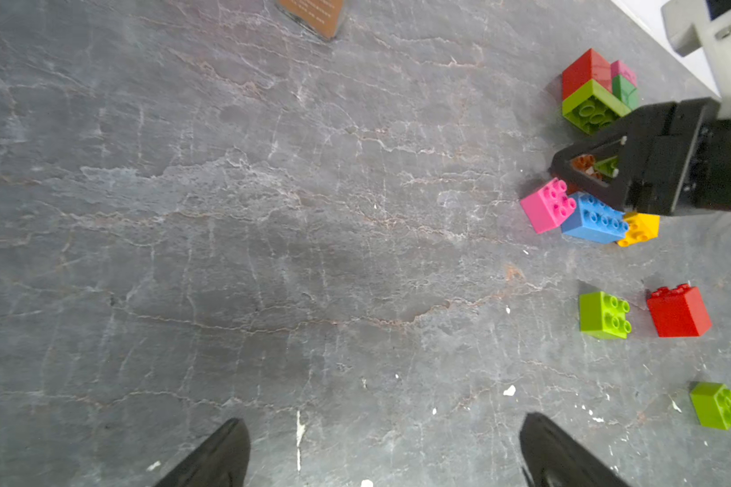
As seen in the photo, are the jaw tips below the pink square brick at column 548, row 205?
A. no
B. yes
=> B
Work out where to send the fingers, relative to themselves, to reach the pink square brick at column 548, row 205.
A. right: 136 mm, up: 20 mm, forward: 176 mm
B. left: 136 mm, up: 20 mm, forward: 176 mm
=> A
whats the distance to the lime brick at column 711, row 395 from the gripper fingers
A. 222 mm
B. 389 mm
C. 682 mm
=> B
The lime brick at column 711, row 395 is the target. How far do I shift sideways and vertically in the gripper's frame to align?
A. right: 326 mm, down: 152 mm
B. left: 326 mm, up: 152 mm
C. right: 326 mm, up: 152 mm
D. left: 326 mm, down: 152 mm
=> A
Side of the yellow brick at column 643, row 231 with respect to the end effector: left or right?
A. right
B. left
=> A
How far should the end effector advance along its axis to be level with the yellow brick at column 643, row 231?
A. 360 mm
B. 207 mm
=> B
